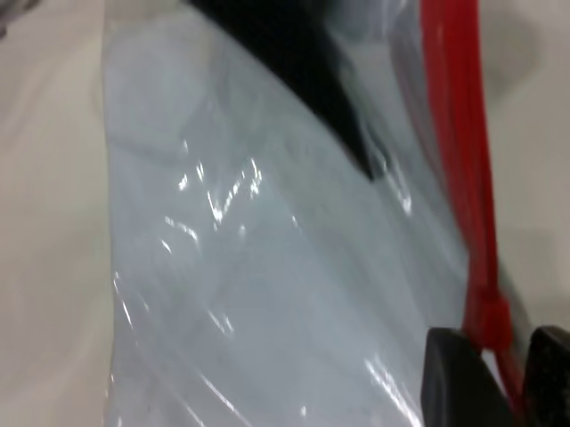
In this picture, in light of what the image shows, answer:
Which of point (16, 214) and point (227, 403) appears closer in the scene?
point (227, 403)

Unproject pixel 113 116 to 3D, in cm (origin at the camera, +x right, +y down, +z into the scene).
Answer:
(-10.0, -6.1, 32.7)

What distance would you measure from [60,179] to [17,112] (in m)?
0.062

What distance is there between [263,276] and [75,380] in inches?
4.79

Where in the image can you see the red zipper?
(459, 133)

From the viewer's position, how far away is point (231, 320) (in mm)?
272

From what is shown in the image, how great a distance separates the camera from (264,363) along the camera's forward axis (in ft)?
0.858

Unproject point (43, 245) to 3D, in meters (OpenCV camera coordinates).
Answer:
(-0.141, 0.017, 0.325)

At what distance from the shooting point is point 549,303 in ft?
0.735

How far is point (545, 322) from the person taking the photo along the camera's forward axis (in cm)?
22.3

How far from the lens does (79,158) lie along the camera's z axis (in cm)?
32.9

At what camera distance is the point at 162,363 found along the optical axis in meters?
0.280

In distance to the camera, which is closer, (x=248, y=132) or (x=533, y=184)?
(x=533, y=184)

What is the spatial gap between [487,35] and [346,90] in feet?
0.230

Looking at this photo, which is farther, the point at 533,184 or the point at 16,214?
the point at 16,214

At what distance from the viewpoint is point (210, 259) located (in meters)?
0.284

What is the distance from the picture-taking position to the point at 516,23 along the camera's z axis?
0.255m

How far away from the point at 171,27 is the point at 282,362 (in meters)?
0.198
